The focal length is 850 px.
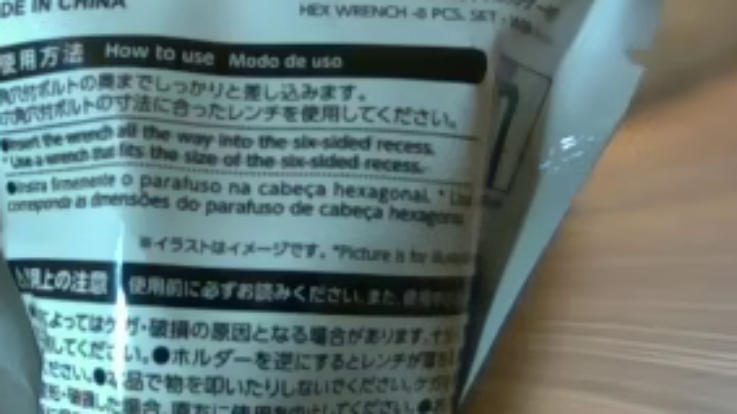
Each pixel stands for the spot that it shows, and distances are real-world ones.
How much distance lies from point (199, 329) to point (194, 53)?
0.024 metres

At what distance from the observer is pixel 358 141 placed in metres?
0.074

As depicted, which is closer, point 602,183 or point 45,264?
point 45,264

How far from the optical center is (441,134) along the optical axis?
0.076 m

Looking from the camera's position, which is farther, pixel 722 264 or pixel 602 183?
pixel 602 183

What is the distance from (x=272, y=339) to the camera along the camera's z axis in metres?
0.072

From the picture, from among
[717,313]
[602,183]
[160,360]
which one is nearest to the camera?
[160,360]

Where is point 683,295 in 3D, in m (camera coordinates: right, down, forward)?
(0.092, 0.026, 0.271)

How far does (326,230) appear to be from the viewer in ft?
0.242

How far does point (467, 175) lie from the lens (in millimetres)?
78

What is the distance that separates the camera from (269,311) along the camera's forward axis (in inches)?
2.85

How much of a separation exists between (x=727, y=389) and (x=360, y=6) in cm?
20.8

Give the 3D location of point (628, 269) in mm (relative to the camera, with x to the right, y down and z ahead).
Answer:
(85, 21, 300)

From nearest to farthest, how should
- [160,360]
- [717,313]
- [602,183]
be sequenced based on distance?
[160,360], [717,313], [602,183]

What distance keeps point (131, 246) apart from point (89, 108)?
0.013m

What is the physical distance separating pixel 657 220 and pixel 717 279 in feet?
0.117

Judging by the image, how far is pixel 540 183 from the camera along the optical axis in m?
0.085

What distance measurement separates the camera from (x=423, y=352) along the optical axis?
78 mm

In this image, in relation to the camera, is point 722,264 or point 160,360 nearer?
point 160,360

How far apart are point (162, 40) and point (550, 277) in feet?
0.950

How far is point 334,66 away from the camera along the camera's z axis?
0.243 ft

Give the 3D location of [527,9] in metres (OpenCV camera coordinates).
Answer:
(0.014, -0.018, 0.079)
